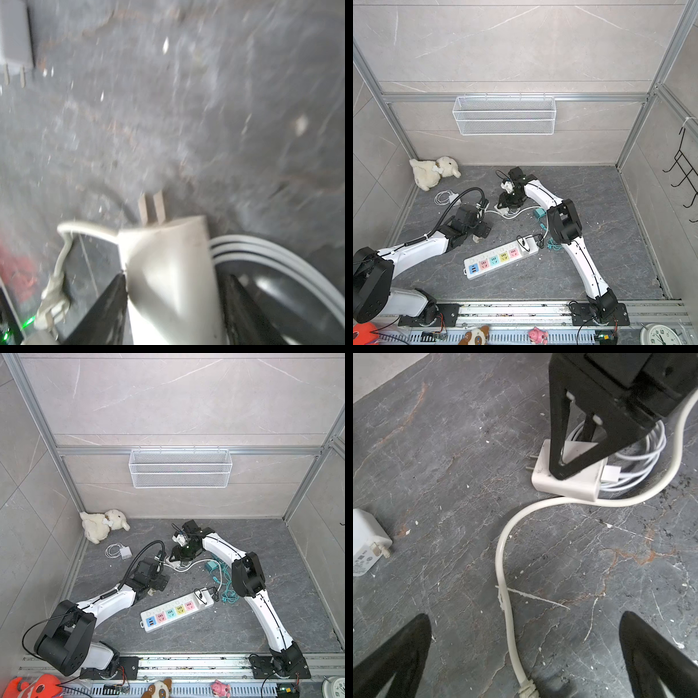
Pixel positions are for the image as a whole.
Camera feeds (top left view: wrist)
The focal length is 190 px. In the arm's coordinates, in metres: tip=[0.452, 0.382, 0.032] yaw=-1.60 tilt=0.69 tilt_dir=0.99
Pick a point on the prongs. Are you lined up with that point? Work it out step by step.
Prongs: at (160, 207)
Spot straight below the gripper: (174, 282)
Offset right in the image ≈ -0.021 m
Offset up in the image ≈ 0.027 m
Image right, in the arm's axes = (cos(yaw), sin(yaw)) = (cos(-1.60), sin(-1.60)) = (-0.029, -1.000)
Image up, in the arm's axes = (-sin(yaw), cos(yaw)) = (1.000, -0.029)
Move = offset right × image right + offset up × image up = -0.021 × (-0.029, -1.000) + 0.027 × (1.000, -0.029) = (0.028, 0.020) m
New position = tip + move = (0.452, 0.382) + (0.028, 0.020) = (0.480, 0.402) m
Length of the move = √(0.028² + 0.020²) = 0.034 m
Lined up (within 0.02 m)? 0.034 ≥ 0.02, so no
